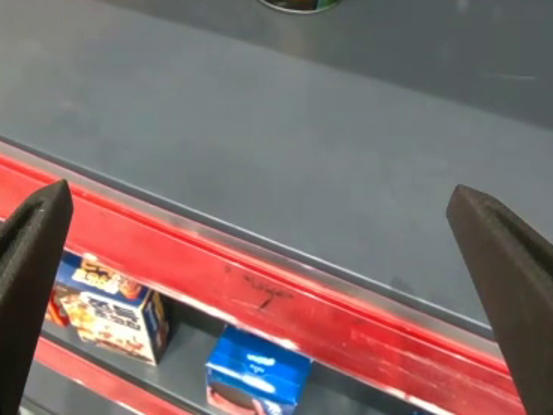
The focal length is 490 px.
Query: Tell me the distance from the camera to the point at (334, 214).
Result: roughly 26.5 cm
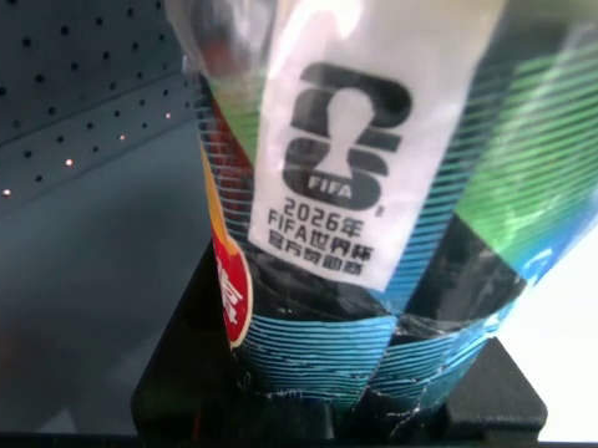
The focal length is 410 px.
Query: Tell me the distance from the camera to the point at (102, 214).
Result: roughly 30.7 cm
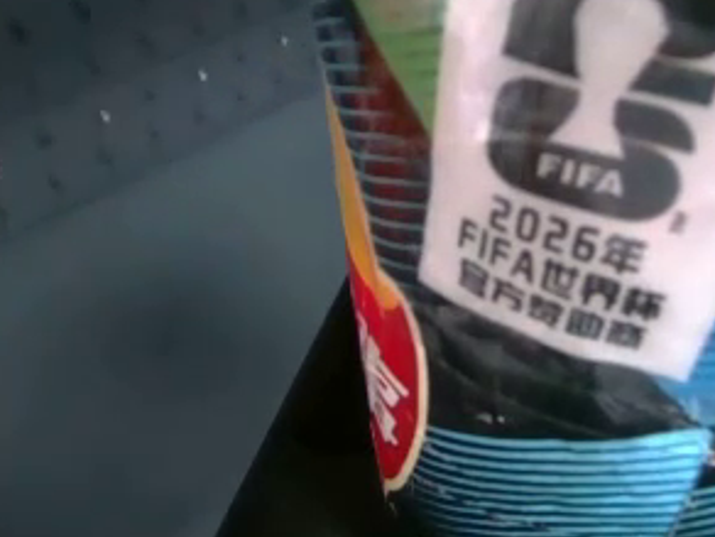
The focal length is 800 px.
Query: Tell me the distance from the camera to the point at (224, 452).
Result: roughly 30.2 cm
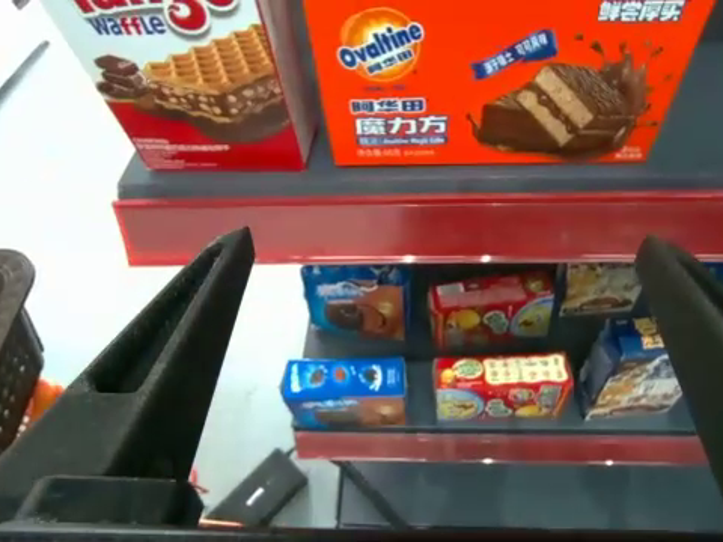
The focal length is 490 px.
Query: Tell me the distance from the camera to the point at (222, 437).
Result: roughly 108.6 cm
